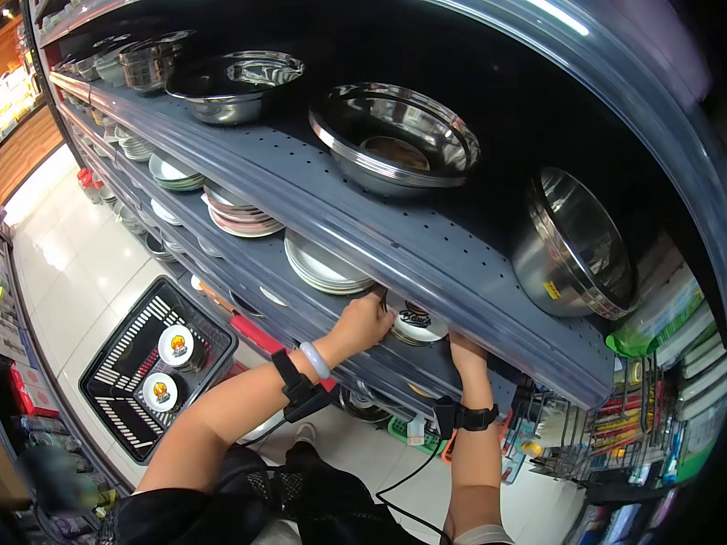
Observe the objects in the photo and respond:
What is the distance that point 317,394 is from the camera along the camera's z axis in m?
0.354

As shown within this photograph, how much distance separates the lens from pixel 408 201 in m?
0.296

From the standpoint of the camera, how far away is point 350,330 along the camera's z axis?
14.39 inches

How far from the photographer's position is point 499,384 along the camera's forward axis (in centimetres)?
47.4

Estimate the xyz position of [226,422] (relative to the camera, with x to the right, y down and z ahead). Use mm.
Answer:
(-146, 172, 251)

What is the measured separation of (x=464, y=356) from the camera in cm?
37.9

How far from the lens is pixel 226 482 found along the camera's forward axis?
1.118ft

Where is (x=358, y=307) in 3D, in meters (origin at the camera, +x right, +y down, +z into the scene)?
(-0.006, 0.048, 0.389)

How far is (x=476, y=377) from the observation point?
1.193 feet

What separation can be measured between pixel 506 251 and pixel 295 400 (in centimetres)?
31.6

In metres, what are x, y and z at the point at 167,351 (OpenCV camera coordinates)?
(-0.573, 0.251, 0.660)

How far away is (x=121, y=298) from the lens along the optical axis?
1.214 m

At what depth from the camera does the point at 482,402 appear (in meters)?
0.355
